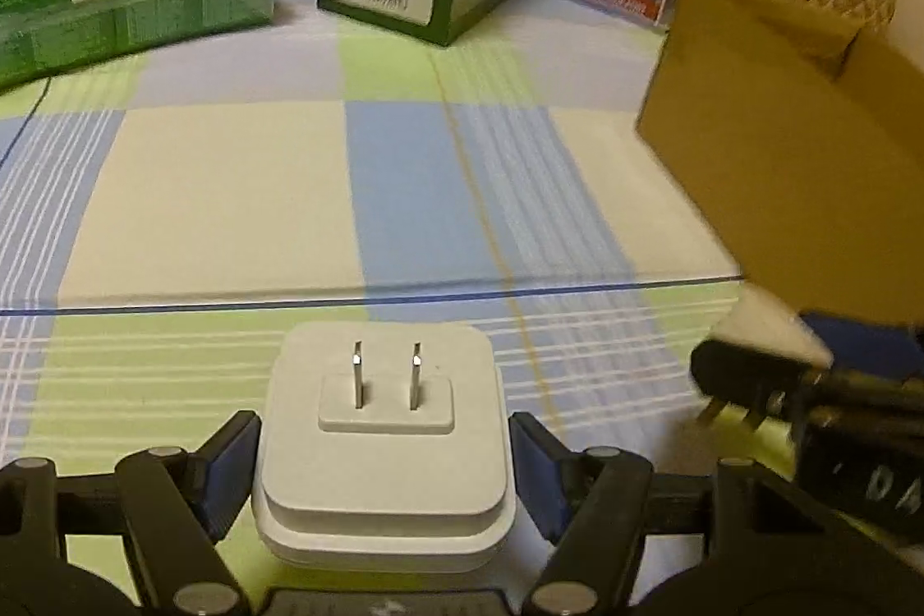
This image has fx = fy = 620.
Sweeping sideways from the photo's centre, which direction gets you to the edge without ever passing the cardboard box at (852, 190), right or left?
left
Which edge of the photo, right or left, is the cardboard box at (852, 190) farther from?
left
